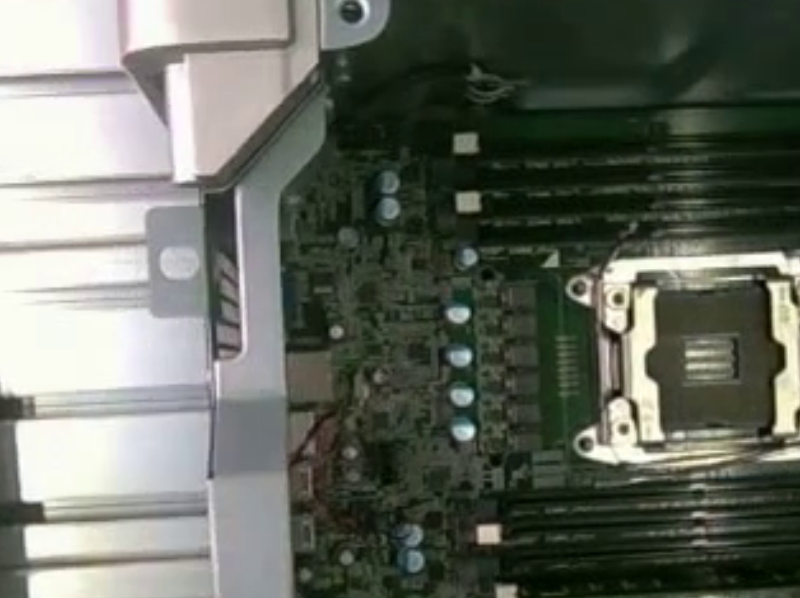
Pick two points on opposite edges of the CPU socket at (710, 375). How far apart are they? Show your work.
Real size ≈ 7.5 cm
Opposite edges: (706, 255), (713, 463)
Apparent size = sqrt((713 - 706)^2 + (463 - 255)^2) = 208 px
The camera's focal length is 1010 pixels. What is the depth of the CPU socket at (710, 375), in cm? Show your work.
Distance = focal length * real size / apparent size = 1010 * 7.5 / 208 = 36.4 cm
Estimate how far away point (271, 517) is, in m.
0.207
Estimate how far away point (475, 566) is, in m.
0.352
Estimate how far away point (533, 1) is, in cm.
22.0
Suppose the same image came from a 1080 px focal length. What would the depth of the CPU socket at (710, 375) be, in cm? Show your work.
Distance = focal length * real size / apparent size = 1080 * 7.5 / 208 = 38.9 cm
